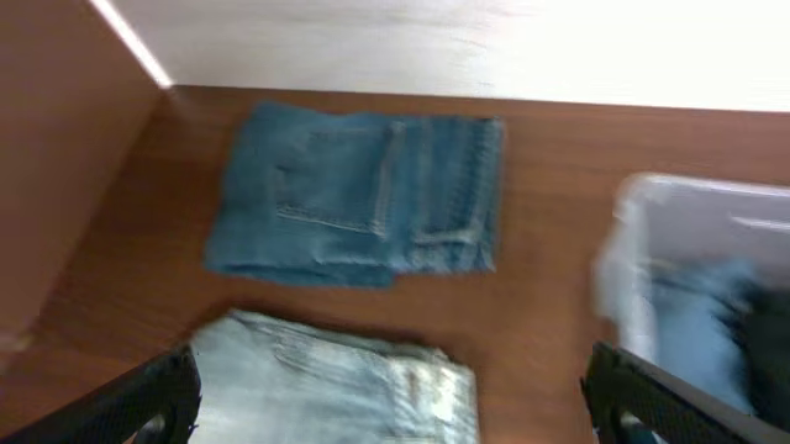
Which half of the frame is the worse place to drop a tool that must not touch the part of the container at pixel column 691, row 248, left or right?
right
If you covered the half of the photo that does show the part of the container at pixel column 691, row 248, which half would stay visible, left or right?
left
